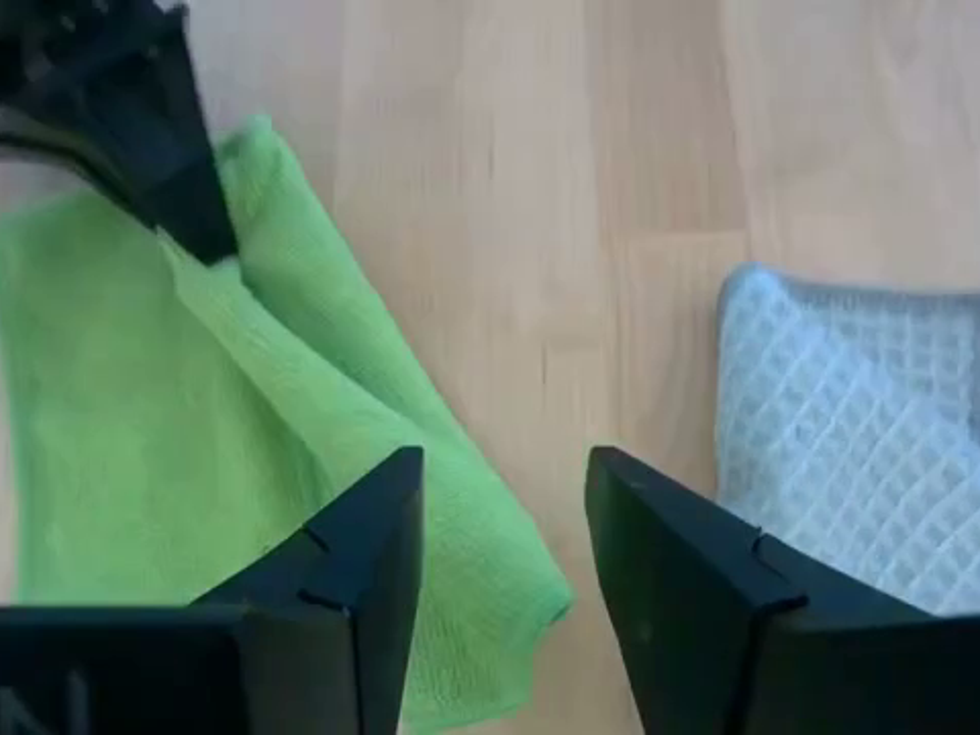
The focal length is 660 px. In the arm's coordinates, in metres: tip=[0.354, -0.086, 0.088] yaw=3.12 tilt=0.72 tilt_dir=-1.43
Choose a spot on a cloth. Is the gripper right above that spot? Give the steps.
Cloth: pixel (864, 470)
Going straight down, the gripper lands at: (517, 534)
Offset right in the picture ≈ 0.090 m
Offset up in the picture ≈ 0.015 m
Picture right, in the arm's axes = (cos(yaw), sin(yaw)) = (cos(3.12), sin(3.12)) = (-1.000, 0.022)
Picture up, in the arm's axes = (-sin(yaw), cos(yaw)) = (-0.022, -1.000)
Move = offset right * picture right + offset up * picture up = 0.090 * (-1.000, 0.022) + 0.015 * (-0.022, -1.000) = (-0.090, -0.013) m
Target = tip + move = (0.354, -0.086) + (-0.090, -0.013) = (0.264, -0.099) m
Length of the move = sqrt((-0.090)^2 + (-0.013)^2) = 0.091 m
Lined up (within 0.02 m)? 0.091 >= 0.02, so no
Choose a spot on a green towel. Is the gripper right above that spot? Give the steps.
Green towel: pixel (219, 386)
Going straight down, the gripper lands at: (517, 534)
Offset right in the picture ≈ -0.100 m
Offset up in the picture ≈ 0.055 m
Picture right, in the arm's axes = (cos(yaw), sin(yaw)) = (cos(3.12), sin(3.12)) = (-1.000, 0.022)
Picture up, in the arm's axes = (-sin(yaw), cos(yaw)) = (-0.022, -1.000)
Move = offset right * picture right + offset up * picture up = -0.100 * (-1.000, 0.022) + 0.055 * (-0.022, -1.000) = (0.099, -0.057) m
Target = tip + move = (0.354, -0.086) + (0.099, -0.057) = (0.453, -0.143) m
Length of the move = sqrt(0.099^2 + (-0.057)^2) = 0.114 m
Lined up (within 0.02 m)? 0.114 >= 0.02, so no
